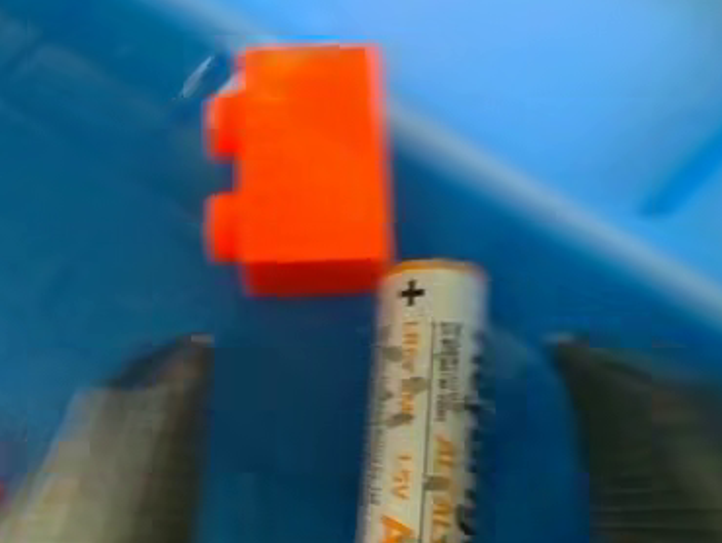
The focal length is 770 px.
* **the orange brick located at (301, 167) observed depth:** 11.1 centimeters
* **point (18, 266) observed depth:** 11.8 centimeters
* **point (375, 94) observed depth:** 11.5 centimeters
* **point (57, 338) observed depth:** 11.4 centimeters
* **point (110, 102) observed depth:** 12.7 centimeters
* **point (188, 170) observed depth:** 12.4 centimeters
